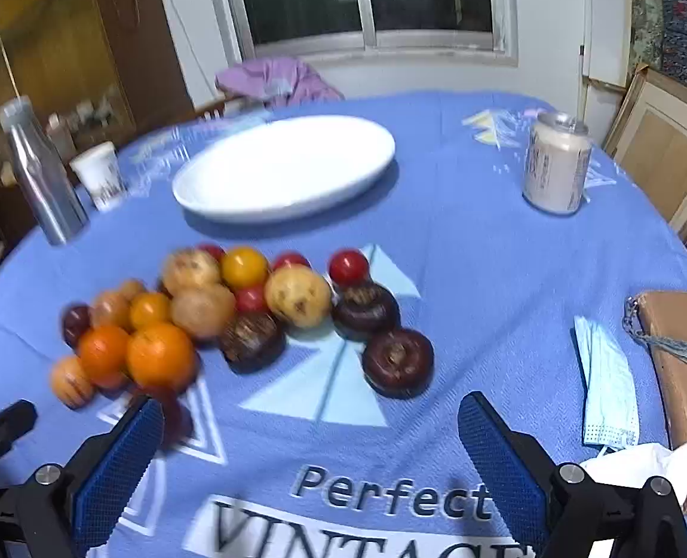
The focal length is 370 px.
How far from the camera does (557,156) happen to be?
28.4 centimetres

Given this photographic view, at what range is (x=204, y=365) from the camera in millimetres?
238

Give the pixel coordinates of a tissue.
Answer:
(645, 466)

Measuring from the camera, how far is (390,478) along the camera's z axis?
0.168 m

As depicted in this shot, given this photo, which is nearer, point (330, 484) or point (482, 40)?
point (330, 484)

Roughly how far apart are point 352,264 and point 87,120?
1772 millimetres

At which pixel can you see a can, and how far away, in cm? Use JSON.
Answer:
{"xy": [557, 162], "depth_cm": 28.7}

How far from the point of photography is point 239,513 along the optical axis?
149mm

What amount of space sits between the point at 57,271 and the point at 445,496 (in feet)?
1.535

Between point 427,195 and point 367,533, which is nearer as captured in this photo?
point 367,533

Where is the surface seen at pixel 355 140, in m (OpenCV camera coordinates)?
(0.017, -0.177, 0.448)

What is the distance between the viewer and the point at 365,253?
0.307 meters

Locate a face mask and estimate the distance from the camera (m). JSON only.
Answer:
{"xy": [606, 382], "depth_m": 0.173}

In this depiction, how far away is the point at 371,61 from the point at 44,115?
4.839ft

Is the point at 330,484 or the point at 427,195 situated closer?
the point at 330,484

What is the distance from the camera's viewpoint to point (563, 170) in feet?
0.945

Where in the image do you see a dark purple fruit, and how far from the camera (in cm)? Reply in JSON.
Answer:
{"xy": [397, 361], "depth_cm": 20.3}

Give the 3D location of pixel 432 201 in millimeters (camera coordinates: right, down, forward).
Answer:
(90, -78, 359)

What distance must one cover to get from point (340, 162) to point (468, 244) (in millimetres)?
201

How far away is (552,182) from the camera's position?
302 mm

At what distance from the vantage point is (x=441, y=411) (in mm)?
195
